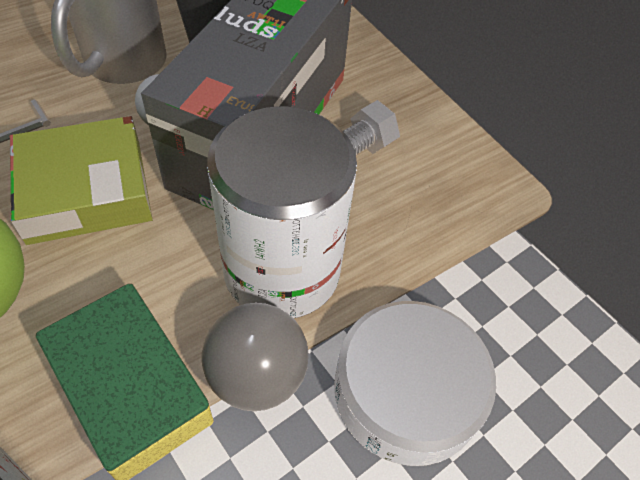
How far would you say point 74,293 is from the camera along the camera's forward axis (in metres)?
0.37

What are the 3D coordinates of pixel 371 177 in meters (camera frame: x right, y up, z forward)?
(0.037, 0.045, 0.436)

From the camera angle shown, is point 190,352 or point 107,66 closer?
point 190,352

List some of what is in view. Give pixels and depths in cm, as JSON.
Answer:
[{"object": "sponge", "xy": [125, 382], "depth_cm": 30.8}, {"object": "can", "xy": [282, 206], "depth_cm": 27.9}]

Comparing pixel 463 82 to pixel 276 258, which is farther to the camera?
pixel 463 82

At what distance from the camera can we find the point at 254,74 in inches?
14.20

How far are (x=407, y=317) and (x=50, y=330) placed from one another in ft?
0.63

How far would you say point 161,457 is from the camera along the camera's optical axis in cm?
31.6

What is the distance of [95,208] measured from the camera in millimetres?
378

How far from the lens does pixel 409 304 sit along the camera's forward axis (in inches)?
13.47

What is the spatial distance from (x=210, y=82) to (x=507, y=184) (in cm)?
22.4

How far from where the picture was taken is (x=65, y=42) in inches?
16.05

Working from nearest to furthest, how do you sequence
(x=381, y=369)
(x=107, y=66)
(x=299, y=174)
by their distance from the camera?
(x=299, y=174) → (x=381, y=369) → (x=107, y=66)

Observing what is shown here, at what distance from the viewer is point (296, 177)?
0.29 meters

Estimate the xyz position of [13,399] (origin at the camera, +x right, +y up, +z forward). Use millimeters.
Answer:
(-168, -87, 332)

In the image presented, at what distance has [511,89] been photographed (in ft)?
5.91

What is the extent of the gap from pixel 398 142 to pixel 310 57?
100 mm
